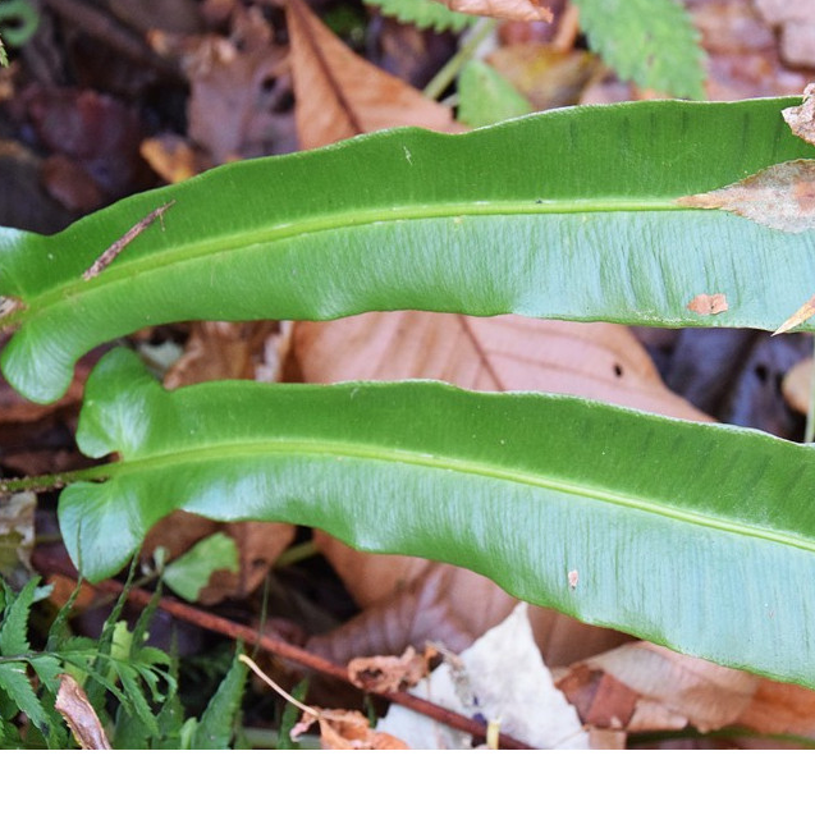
Given the thin brown twig @ [280, 653] and the leaf midrib @ [402, 214], return the one closer to the camera.

the leaf midrib

Determine the distance from the green leaflet @ [557, 229] to the leaf midrib @ [402, 214]. I need it in centimetres. No need to be exact.

about 3 centimeters

